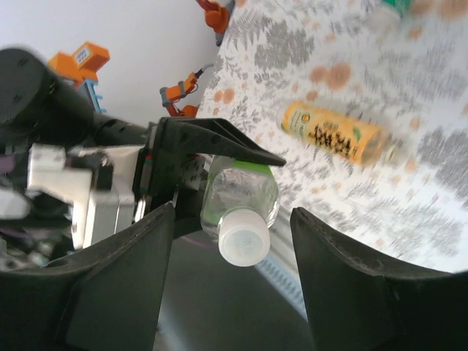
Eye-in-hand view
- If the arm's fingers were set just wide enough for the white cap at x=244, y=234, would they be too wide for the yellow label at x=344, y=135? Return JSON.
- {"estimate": "no"}
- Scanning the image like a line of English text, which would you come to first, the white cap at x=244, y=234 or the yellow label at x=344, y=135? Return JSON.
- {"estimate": "the white cap"}
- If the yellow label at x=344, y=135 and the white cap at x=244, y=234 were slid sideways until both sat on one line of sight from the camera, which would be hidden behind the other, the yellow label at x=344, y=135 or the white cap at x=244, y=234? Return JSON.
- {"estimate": "the yellow label"}
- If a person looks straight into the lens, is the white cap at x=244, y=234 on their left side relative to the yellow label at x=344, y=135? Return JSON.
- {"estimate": "no"}
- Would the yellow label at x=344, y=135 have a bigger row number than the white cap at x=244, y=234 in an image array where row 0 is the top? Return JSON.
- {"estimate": "no"}
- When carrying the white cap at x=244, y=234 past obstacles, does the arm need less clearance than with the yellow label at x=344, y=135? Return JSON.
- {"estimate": "yes"}
